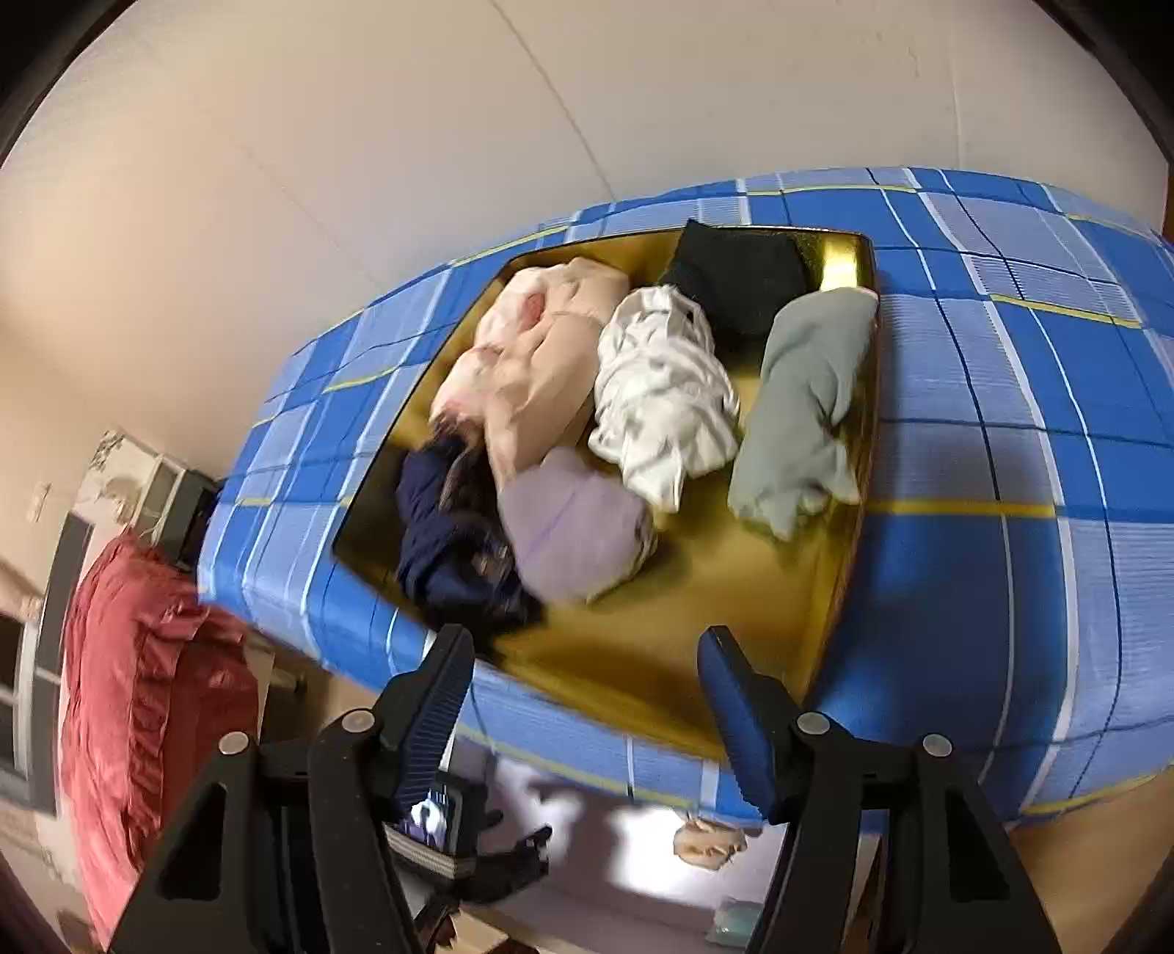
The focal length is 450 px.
In the actual world, the cream bundled garment at column 666, row 402 is how far from the navy cloth at column 454, row 568? approximately 139 millimeters
In the actual world, the gold tray at column 617, row 660 is how far from the blue checked sheet at column 952, row 650? approximately 156 millimeters
Estimate the camera's range to the navy cloth at column 454, row 568. approximately 233 millimeters
Not the length, the width: how wide is the cream bundled garment at column 666, row 402? approximately 67 millimeters
